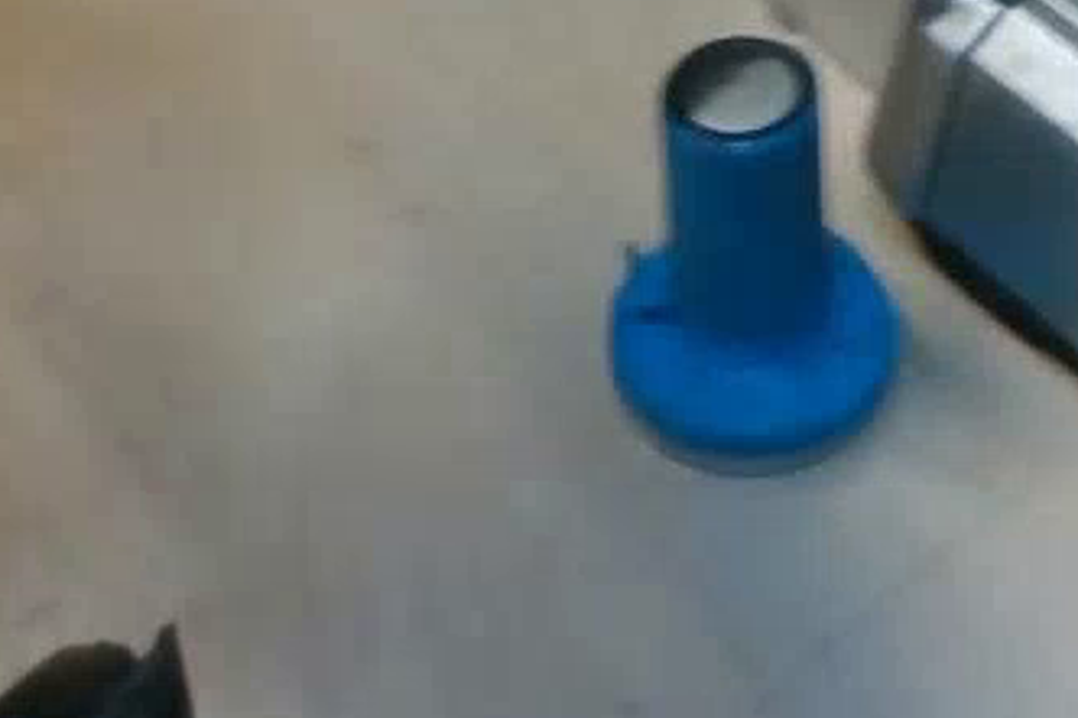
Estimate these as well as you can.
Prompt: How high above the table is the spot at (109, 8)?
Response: about 0 mm

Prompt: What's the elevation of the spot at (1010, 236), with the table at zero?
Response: about 27 mm

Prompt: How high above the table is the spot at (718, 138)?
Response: about 69 mm

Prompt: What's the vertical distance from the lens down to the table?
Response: about 284 mm

